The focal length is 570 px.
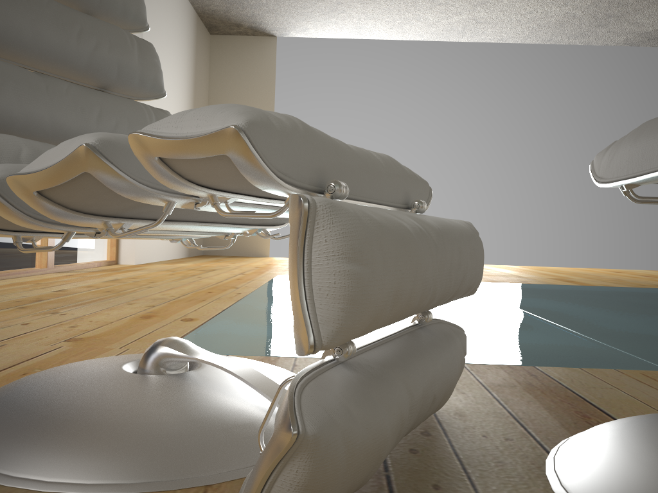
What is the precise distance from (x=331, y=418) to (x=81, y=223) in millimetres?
370

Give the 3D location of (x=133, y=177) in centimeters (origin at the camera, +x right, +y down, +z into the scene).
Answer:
(-19, -5, 56)

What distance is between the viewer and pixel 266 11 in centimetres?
562

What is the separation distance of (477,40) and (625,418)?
6070mm

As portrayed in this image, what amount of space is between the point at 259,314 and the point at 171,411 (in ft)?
3.91

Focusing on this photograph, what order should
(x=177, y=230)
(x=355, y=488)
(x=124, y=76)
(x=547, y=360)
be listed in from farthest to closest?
1. (x=547, y=360)
2. (x=124, y=76)
3. (x=177, y=230)
4. (x=355, y=488)

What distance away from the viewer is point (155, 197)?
0.60 meters

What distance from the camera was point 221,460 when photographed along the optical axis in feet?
2.07

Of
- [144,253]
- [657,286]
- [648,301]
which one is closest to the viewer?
[648,301]

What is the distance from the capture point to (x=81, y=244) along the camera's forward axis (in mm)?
3648

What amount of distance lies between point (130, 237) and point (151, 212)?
24 cm

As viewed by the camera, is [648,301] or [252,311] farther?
[648,301]

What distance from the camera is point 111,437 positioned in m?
0.63

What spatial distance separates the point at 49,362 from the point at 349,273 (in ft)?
3.01

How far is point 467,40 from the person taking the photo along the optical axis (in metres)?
6.24

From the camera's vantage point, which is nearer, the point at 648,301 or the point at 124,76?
the point at 124,76

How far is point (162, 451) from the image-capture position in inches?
24.5

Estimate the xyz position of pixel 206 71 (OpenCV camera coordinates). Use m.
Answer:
(-1.33, -1.72, 6.20)

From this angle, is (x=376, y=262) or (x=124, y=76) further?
(x=124, y=76)

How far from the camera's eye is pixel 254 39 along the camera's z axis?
20.7ft

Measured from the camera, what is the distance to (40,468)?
60cm

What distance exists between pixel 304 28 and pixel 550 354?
5.33 metres

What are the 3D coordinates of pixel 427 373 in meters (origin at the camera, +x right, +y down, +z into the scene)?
(0.12, 0.18, 0.70)
